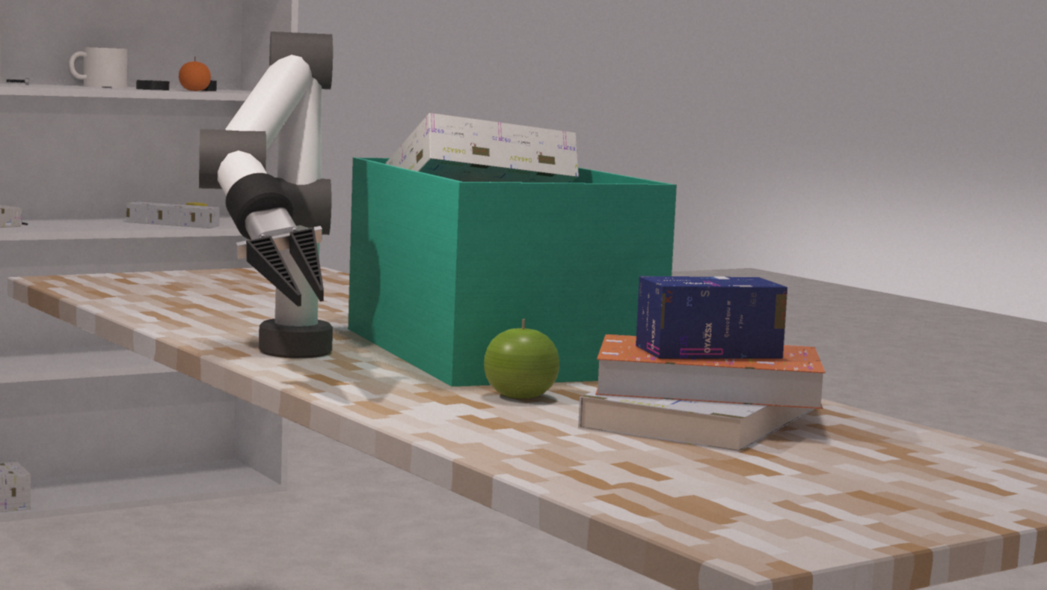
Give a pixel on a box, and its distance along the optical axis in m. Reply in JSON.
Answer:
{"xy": [711, 317], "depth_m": 1.630}

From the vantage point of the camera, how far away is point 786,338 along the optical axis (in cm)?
609.3

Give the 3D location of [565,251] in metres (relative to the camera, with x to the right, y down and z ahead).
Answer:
(0.046, -0.048, 1.814)

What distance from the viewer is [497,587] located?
3073mm

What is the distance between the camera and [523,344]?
5.591 feet

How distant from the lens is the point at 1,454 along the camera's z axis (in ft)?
11.833

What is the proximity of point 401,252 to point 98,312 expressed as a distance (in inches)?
19.22

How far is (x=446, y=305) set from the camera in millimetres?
1794

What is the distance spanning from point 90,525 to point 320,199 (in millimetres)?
1695

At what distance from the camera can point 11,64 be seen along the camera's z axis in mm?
3502

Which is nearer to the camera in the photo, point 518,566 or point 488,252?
point 488,252

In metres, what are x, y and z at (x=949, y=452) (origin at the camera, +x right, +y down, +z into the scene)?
(0.403, 0.149, 1.571)

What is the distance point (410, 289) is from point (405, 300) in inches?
0.82

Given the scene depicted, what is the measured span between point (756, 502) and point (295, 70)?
821mm

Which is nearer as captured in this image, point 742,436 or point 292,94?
point 742,436

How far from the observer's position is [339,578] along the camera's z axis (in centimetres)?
308.6

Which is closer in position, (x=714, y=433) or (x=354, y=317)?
(x=714, y=433)

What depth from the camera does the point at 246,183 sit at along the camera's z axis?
5.709 ft
